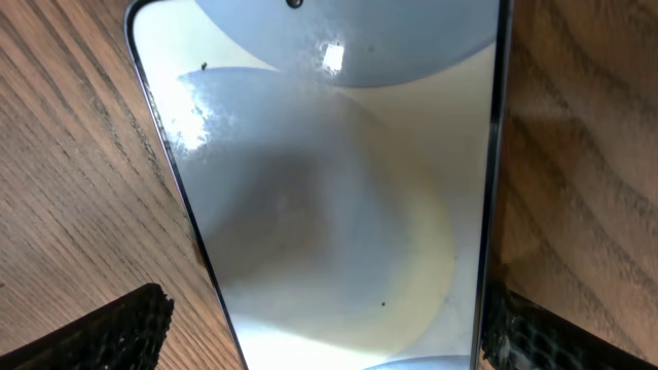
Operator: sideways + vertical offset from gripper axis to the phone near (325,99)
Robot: 0.0 centimetres to the left, 5.6 centimetres up
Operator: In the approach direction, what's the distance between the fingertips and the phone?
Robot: 0.6 centimetres
